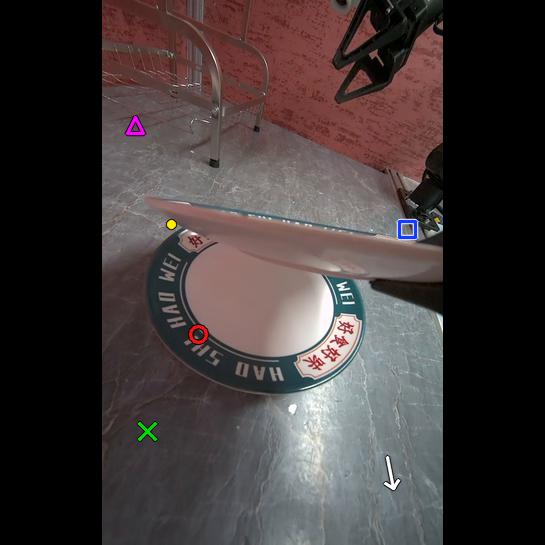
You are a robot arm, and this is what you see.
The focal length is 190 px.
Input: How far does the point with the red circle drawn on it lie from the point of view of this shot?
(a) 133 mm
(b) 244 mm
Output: a
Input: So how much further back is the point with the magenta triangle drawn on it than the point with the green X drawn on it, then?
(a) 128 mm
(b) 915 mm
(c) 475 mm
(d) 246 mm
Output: d
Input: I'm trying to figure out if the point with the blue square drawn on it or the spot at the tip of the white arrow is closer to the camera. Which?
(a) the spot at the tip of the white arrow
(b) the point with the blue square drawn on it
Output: a
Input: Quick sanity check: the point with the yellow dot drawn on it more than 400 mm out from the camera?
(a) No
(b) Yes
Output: a
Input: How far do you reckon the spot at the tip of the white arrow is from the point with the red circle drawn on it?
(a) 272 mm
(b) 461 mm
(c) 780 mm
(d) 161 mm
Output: d
